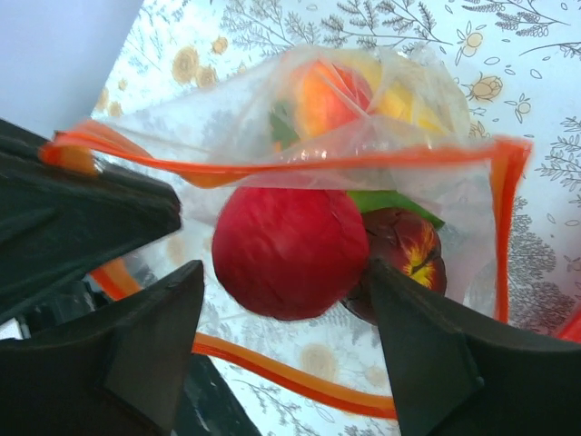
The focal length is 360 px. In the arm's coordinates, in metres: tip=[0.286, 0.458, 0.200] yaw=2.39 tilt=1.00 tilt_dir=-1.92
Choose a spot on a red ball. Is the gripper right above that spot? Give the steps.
Red ball: pixel (291, 247)
Spot straight below the gripper: (287, 267)
Offset right in the image ≈ 0.012 m
Offset up in the image ≈ 0.010 m
Image right, in the arm's axes = (cos(yaw), sin(yaw)) = (cos(2.39), sin(2.39)) = (-0.731, 0.683)
Image up, in the arm's axes = (-sin(yaw), cos(yaw)) = (-0.683, -0.731)
Move = offset right · image right + offset up · image up = 0.012 · (-0.731, 0.683) + 0.010 · (-0.683, -0.731) = (-0.016, 0.001) m
Target = tip + move = (0.286, 0.458) + (-0.016, 0.001) = (0.270, 0.459) m
Length of the move = √((-0.016)² + 0.001²) = 0.016 m
Lined up (within 0.02 m)? 0.016 < 0.02, so yes
